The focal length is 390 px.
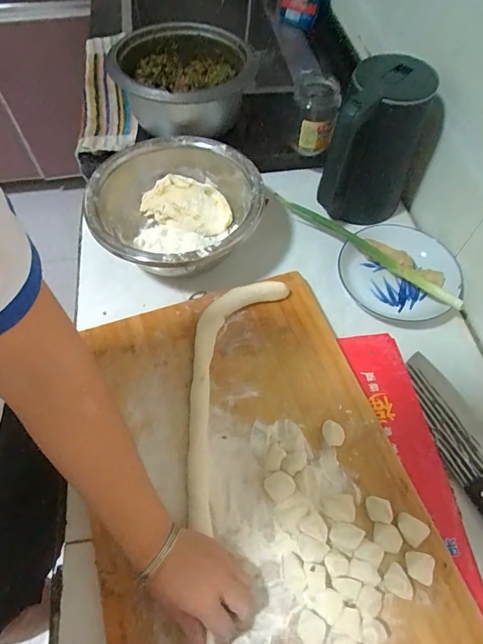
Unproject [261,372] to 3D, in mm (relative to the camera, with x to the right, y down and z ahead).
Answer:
(28, 70, 542)

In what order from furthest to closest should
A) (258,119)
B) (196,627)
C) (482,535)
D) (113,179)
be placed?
(258,119)
(113,179)
(482,535)
(196,627)

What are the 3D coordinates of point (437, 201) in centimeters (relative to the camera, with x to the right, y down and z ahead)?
(34.6, -21.2, 69.2)

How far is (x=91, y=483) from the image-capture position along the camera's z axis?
34.8cm

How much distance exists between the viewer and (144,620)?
40.5 centimetres

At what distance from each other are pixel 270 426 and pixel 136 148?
508 mm

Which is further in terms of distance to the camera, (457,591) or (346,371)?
(346,371)

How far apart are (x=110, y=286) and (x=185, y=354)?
0.204 metres

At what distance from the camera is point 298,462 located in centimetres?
46.6

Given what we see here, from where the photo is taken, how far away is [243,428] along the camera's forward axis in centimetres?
50.8

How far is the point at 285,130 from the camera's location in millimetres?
742

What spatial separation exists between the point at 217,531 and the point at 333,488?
0.473 feet

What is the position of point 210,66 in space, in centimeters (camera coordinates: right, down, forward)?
(-6.3, -52.8, 81.1)

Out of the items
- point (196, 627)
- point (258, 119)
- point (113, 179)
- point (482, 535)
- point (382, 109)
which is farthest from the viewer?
point (258, 119)

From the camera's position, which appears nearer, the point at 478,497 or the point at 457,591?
the point at 457,591

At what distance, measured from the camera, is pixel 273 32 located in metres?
1.116

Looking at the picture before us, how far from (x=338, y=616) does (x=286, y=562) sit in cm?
6.8

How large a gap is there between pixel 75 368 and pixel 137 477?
12.6 centimetres

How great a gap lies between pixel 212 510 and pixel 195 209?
0.475 metres

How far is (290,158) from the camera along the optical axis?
0.775 meters

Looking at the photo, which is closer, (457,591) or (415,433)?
(457,591)

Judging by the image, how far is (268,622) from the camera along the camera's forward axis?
15.96 inches

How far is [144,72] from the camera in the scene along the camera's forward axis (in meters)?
0.759
